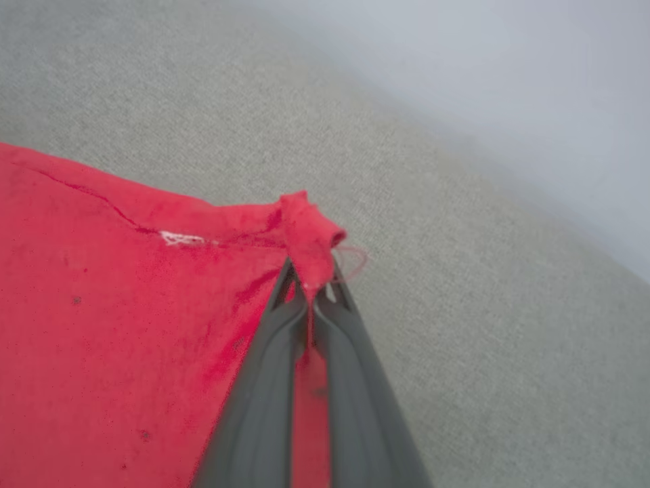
Question: The point at column 122, row 198 — depth?
Answer: ~19.0cm

Question: From the camera's point of view, is the point at column 634, row 37 more than 10cm away? Return a boolean.
Answer: True

Question: Could you estimate how far the point at column 143, row 287 is from the camera?
Answer: ~18.1cm

Question: What's the distance to the point at column 173, row 154 from the camera position?
Answer: ~22.7cm

Question: Report the depth value at the point at column 405, row 35.
Answer: ~39.1cm

